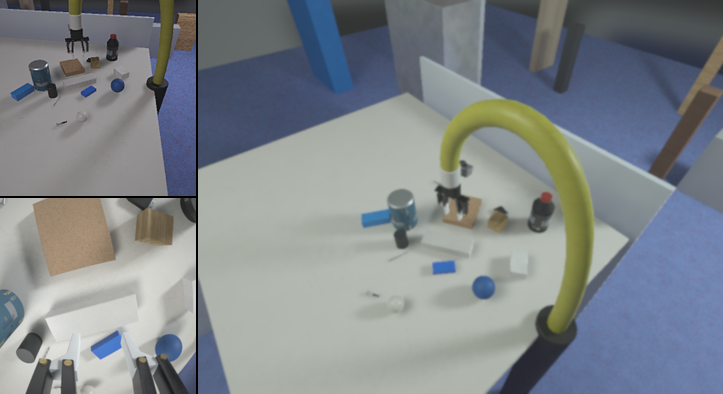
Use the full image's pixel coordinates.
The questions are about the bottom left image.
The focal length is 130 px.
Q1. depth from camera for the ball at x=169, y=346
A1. about 0.198 meters

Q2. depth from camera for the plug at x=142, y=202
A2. about 0.156 meters

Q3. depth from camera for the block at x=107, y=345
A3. about 0.219 meters

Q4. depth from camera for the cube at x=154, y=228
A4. about 0.141 meters

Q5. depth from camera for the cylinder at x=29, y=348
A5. about 0.180 meters

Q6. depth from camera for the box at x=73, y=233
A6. about 0.156 meters

